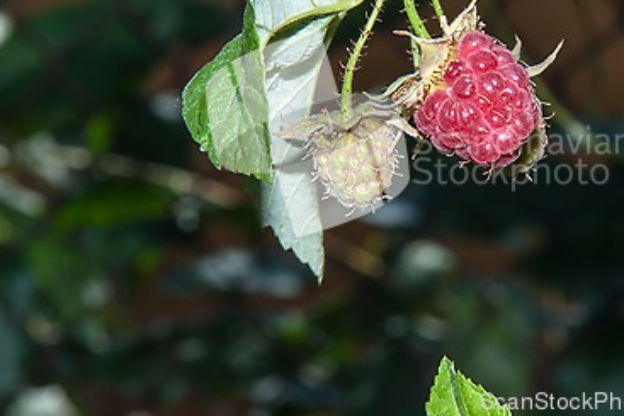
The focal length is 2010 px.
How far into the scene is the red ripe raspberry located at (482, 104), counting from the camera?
292mm.
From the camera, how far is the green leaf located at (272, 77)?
296mm.
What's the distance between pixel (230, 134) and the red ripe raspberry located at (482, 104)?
37mm.
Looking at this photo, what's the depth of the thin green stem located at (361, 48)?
288mm.
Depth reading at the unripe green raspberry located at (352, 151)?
296mm.
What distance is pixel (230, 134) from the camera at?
284mm.
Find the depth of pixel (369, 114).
299mm.
